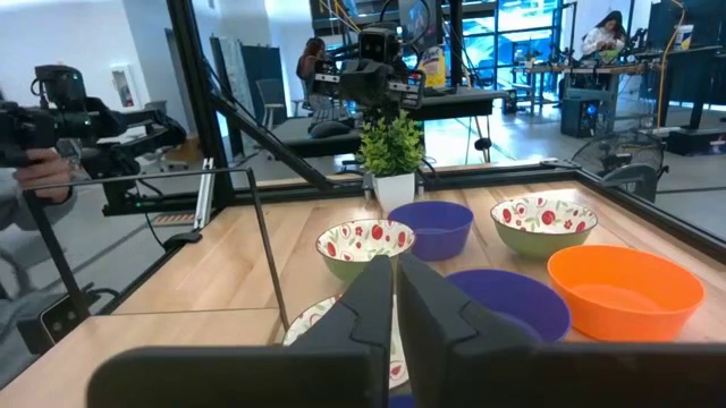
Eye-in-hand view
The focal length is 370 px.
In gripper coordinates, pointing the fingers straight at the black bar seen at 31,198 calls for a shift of 30.0cm to the left and 5.1cm down.
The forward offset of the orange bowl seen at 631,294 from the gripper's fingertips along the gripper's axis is 23.6cm.
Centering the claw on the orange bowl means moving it 27.9cm to the right and 17.0cm down.
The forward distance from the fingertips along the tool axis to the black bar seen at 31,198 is 20.4cm.
